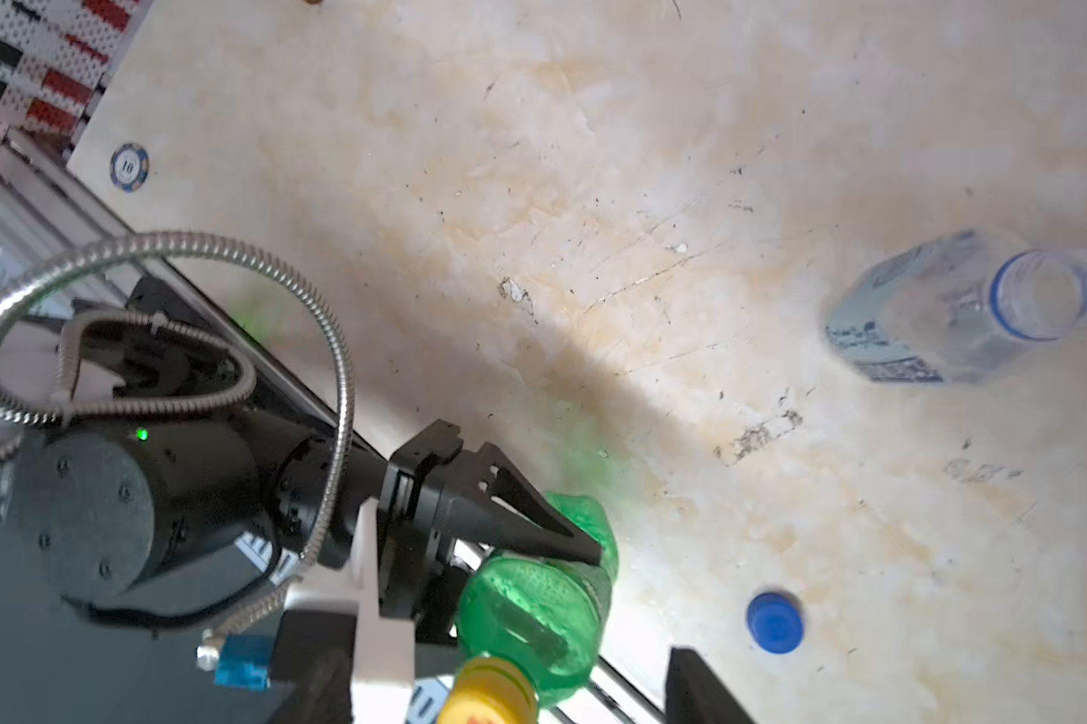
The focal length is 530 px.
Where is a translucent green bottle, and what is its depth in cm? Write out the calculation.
Position in the image: (533, 610)
Opposite edges: (491, 557), (604, 625)
Span in pixels = sqrt((604 - 491)^2 + (625 - 557)^2) = 132 px
Real span ≈ 5.4 cm
Depth = focal length * real span / span in pixels = 530 * 5.4 / 132 = 21.7 cm
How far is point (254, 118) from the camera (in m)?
0.443
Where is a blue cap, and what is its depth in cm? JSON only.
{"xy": [776, 623], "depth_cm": 33.8}
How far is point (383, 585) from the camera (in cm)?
24.2
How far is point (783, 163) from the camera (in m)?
0.352
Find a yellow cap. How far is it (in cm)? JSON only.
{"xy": [485, 719], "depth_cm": 17.1}
